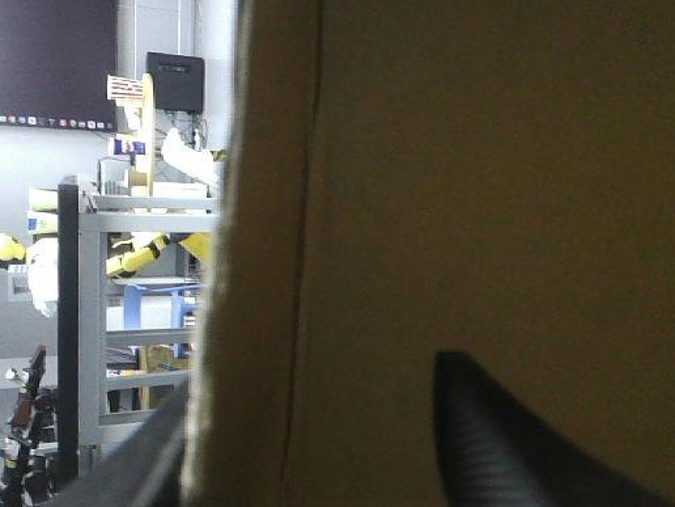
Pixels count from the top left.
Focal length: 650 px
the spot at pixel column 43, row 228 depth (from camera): 2.53 m.
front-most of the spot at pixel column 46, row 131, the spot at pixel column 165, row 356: The spot at pixel column 165, row 356.
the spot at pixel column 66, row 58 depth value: 4.95 m.
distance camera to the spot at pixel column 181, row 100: 5.30 m.
